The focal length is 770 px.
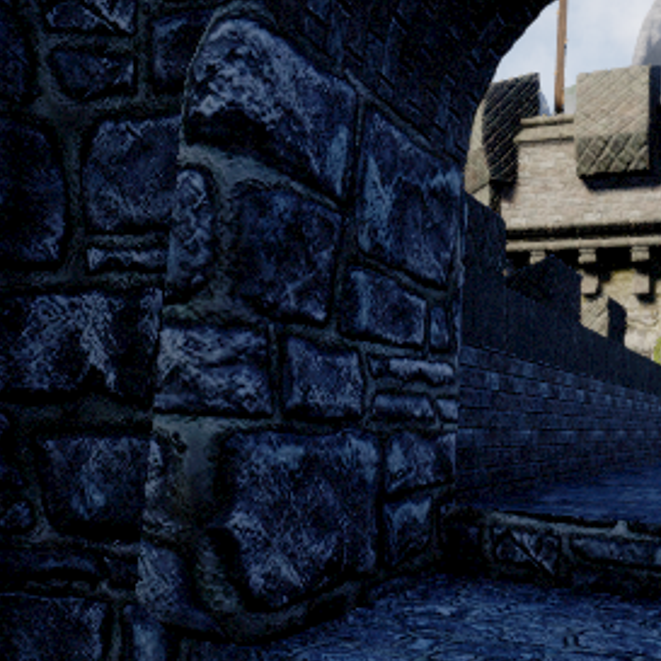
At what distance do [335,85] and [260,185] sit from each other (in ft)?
2.73

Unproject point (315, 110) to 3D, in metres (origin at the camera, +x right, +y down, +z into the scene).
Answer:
(-0.03, -1.03, 3.97)

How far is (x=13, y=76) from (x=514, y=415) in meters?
4.09

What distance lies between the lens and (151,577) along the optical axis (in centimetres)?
352

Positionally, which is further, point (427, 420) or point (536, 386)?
point (536, 386)

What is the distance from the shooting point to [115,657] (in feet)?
12.9

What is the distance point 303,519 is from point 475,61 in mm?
3209

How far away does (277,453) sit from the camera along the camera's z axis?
363 centimetres

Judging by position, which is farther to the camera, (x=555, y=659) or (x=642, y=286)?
(x=642, y=286)

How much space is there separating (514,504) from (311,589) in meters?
1.99

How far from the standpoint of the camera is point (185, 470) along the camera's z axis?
11.4 feet

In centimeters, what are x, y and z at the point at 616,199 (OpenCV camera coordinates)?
(534, -244, 1411)

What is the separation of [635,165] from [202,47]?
1179 centimetres

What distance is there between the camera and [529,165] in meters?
15.2

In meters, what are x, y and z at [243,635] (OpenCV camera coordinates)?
(-0.38, 1.39, 3.52)

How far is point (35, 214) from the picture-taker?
442cm

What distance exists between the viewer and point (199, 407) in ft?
11.4

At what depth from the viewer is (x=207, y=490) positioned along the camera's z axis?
342 cm

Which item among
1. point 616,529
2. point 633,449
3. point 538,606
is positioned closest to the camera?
point 538,606

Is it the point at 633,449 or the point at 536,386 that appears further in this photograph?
the point at 633,449

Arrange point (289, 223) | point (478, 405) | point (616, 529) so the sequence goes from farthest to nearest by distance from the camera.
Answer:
1. point (478, 405)
2. point (616, 529)
3. point (289, 223)

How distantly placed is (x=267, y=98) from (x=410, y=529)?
2.55m

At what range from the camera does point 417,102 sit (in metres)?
4.83
